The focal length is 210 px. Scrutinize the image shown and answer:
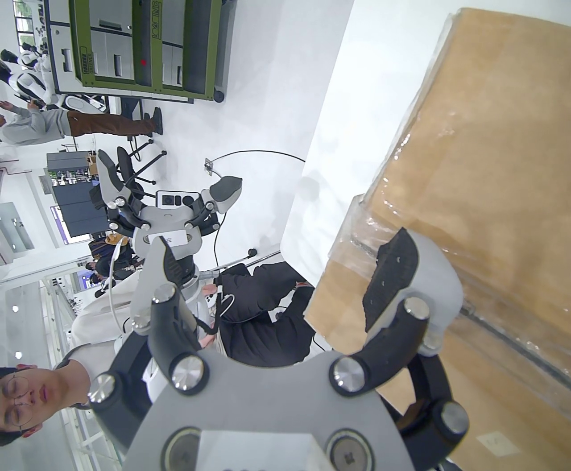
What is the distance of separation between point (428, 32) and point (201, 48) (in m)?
1.474

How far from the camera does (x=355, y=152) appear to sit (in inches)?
11.52

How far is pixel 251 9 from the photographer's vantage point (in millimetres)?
1057

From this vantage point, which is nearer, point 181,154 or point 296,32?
point 296,32

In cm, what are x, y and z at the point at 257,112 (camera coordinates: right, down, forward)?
(-9.9, -67.9, 123.5)

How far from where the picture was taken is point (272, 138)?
1209 millimetres

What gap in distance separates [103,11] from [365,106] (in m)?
1.569

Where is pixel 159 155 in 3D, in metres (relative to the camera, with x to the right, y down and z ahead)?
(-1.261, -0.806, 2.337)

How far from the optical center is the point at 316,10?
32.89 inches

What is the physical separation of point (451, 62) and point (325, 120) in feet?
0.798

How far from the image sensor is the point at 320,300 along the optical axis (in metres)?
0.189

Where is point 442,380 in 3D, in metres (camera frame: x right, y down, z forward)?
(0.061, 0.054, 0.070)

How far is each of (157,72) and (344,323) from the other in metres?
1.412

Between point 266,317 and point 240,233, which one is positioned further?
point 240,233

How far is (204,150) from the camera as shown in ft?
5.855

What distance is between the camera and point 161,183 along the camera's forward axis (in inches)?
108.24

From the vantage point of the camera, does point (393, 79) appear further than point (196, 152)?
No

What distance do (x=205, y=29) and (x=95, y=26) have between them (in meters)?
0.571

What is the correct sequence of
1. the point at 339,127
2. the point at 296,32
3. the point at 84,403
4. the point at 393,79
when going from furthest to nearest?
the point at 296,32 → the point at 84,403 → the point at 339,127 → the point at 393,79

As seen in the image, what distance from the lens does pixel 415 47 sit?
207 mm

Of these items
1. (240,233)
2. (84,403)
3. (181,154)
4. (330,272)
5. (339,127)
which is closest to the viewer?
(330,272)

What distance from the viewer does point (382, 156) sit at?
0.267 m

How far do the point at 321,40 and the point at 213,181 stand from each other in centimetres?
124.1
